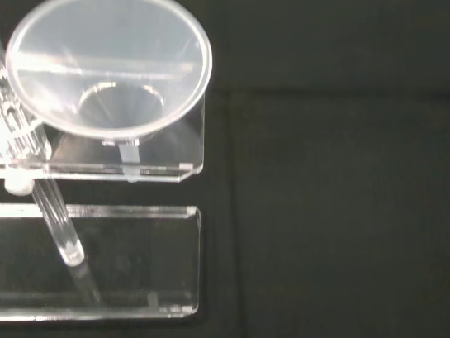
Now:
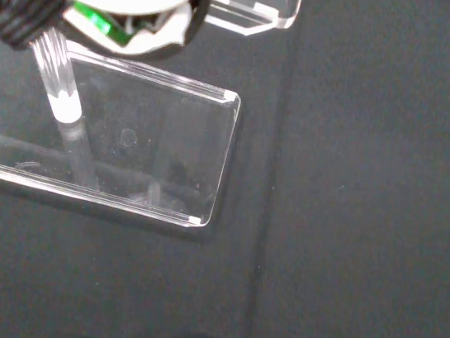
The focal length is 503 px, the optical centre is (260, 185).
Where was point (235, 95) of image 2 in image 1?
[195, 208]
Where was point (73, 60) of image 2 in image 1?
[71, 219]
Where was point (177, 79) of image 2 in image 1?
[149, 210]
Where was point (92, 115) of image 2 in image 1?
[93, 253]
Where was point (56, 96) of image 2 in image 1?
[64, 247]
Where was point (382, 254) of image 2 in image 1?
[338, 293]
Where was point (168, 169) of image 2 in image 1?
[158, 277]
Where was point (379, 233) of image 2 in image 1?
[331, 279]
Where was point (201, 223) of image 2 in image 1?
[192, 309]
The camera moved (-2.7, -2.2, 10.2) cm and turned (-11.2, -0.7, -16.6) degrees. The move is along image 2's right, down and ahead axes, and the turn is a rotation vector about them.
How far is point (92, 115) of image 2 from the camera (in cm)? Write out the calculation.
In image 1: (93, 253)
Lens distortion: small
Corrected for the turn = (93, 253) rotated by (11.2, 0.7, 16.6) degrees = (101, 106)
Parallax in x = 101 − 92 = 9 px, too small to triangulate
Estimated depth ≈ 31.8 cm
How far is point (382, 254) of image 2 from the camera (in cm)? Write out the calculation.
In image 1: (338, 293)
Lens distortion: small
Corrected for the turn = (338, 293) rotated by (11.2, 0.7, 16.6) degrees = (323, 213)
Parallax in x = 323 − 382 = -59 px
Pixels from centre = 323 − 260 = 63 px
Depth = (focal length × move right − pixels from centre × move ahead) ÷ parallax = (503 × (-2.7) − 63 × 10.2) ÷ (-59) = (-1358.1 − 642.6) ÷ (-59) = -2000.7 ÷ (-59) = 33.9 cm
